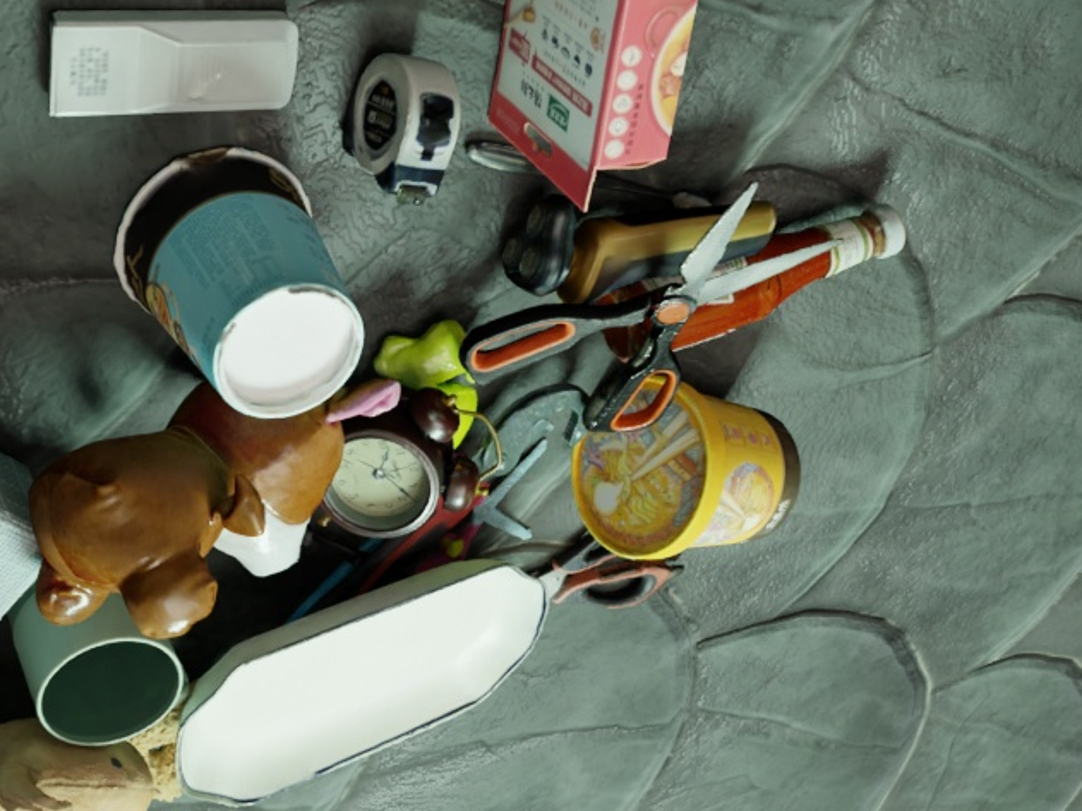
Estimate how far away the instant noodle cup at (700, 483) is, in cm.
104.0
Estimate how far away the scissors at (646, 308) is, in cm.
91.2
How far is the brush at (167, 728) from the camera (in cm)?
103.7
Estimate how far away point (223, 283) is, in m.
0.753
